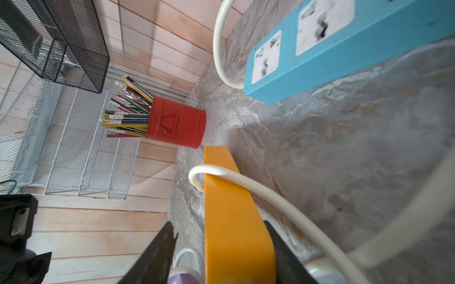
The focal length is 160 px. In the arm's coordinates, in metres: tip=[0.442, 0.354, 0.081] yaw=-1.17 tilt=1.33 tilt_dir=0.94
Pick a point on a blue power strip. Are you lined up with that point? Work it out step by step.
Blue power strip: pixel (389, 27)
Where the gripper would land if lowered straight down: (293, 232)
Error right in the picture ≈ 0.096 m
Error up in the picture ≈ 0.072 m
Picture right, in the arm's axes = (cos(yaw), sin(yaw)) = (cos(-1.17), sin(-1.17)) = (0.390, -0.921)
Picture up, in the arm's axes = (-sin(yaw), cos(yaw)) = (0.921, 0.390)
Move = error right × picture right + error up × picture up = 0.096 × (0.390, -0.921) + 0.072 × (0.921, 0.390) = (0.104, -0.060) m
Target = tip + move = (0.442, 0.354) + (0.104, -0.060) = (0.546, 0.294) m
Length of the move = √(0.104² + (-0.060)²) = 0.120 m
Lined up (within 0.02 m)? 0.120 ≥ 0.02, so no
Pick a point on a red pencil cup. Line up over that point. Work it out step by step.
Red pencil cup: pixel (176, 125)
Where the gripper would land if lowered straight down: (293, 232)
Error right in the picture ≈ -0.178 m
Error up in the picture ≈ 0.179 m
Picture right, in the arm's axes = (cos(yaw), sin(yaw)) = (cos(-1.17), sin(-1.17)) = (0.390, -0.921)
Picture up, in the arm's axes = (-sin(yaw), cos(yaw)) = (0.921, 0.390)
Move = error right × picture right + error up × picture up = -0.178 × (0.390, -0.921) + 0.179 × (0.921, 0.390) = (0.095, 0.234) m
Target = tip + move = (0.442, 0.354) + (0.095, 0.234) = (0.537, 0.588) m
Length of the move = √(0.095² + 0.234²) = 0.253 m
Lined up already (within 0.02 m)? 0.253 ≥ 0.02, so no
